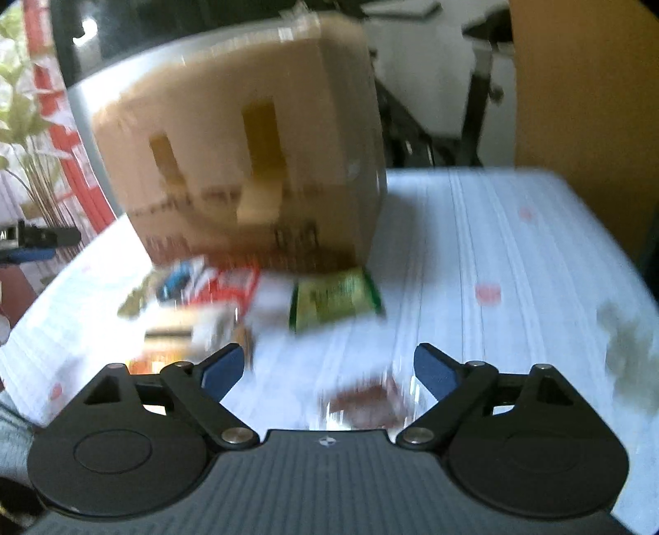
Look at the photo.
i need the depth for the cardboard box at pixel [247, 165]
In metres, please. 0.238 metres
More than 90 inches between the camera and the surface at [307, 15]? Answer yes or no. no
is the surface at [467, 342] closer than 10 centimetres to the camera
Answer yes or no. no
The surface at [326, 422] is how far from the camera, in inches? 7.2 inches
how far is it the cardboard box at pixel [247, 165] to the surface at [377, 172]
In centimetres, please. 15.8 centimetres
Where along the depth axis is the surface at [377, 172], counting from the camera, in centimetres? 33.5 centimetres
